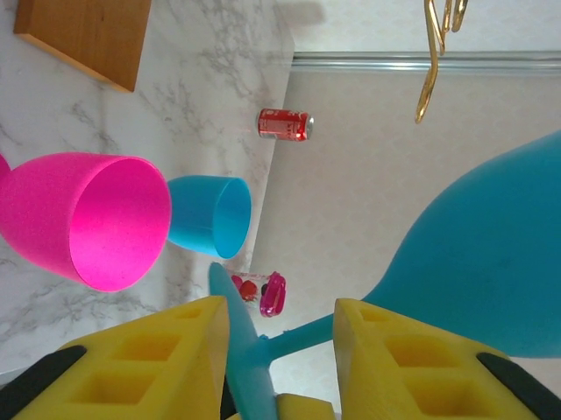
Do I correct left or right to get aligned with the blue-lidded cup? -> left
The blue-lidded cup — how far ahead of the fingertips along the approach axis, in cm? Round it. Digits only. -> 20
